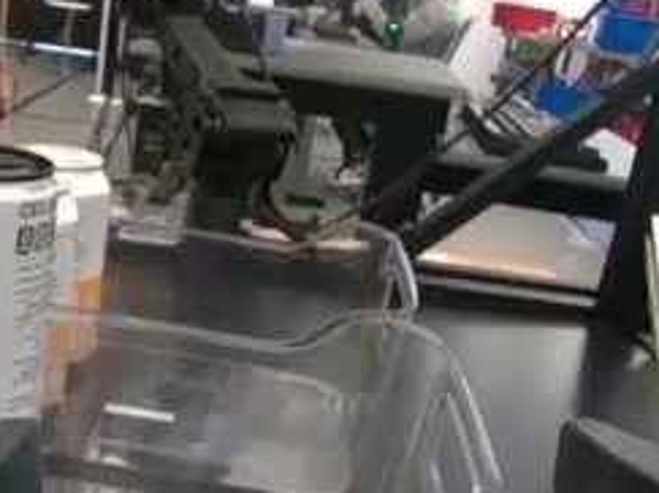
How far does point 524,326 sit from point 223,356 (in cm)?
39.2

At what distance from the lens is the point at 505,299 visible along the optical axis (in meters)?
0.792

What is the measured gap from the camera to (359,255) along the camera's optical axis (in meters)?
0.718

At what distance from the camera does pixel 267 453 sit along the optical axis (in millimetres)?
411

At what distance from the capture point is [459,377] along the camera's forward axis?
0.319 m

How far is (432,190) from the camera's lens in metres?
1.214

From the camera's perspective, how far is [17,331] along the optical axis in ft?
1.015

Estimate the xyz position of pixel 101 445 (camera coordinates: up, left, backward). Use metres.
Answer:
(-0.096, 0.110, -0.409)

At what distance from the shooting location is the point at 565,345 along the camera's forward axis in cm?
69.9

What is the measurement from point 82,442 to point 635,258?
1.819 feet

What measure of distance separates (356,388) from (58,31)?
4046mm

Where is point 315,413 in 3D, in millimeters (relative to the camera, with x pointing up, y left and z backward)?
(-79, 7, -411)

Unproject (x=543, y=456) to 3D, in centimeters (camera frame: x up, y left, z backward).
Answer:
(-11.9, -11.9, -50.3)

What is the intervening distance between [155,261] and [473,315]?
0.850 feet

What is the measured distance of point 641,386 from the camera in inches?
25.25

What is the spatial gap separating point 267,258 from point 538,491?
0.307 metres

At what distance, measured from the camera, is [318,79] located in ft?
3.991
